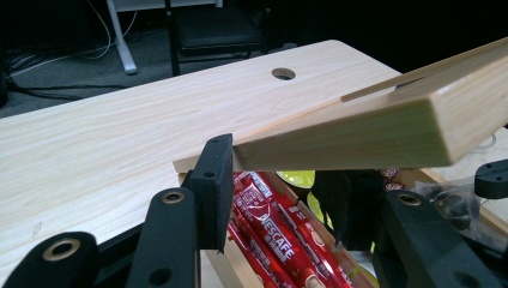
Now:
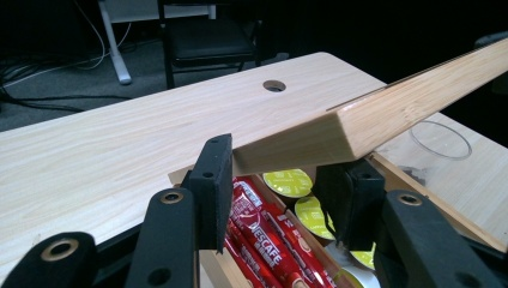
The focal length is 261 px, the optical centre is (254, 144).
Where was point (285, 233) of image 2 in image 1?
[297, 226]
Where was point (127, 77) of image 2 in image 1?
[133, 67]
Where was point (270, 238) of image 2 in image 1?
[281, 230]
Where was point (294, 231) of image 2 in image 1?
[306, 223]
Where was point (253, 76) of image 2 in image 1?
[261, 64]
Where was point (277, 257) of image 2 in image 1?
[289, 251]
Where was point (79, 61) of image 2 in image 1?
[85, 51]
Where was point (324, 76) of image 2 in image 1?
[335, 64]
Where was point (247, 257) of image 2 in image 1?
[256, 251]
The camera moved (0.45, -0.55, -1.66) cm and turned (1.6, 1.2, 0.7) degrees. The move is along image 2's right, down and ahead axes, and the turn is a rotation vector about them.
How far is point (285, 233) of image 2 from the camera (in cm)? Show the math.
Match in image 1: (297, 226)
Lens distortion: small
With the camera's turn undone = (297, 226) rotated by (-1.6, -1.2, -0.7) degrees = (293, 233)
Disparity in x = 293 - 285 = 8 px, too small to triangulate
Depth by eye ≈ 22.6 cm
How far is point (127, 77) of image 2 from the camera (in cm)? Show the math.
Match in image 1: (133, 67)
Lens distortion: small
With the camera's turn undone = (133, 67) rotated by (-1.6, -1.2, -0.7) degrees = (126, 76)
Disparity in x = 126 - 127 = -1 px, too small to triangulate
Depth by eye ≈ 163.2 cm
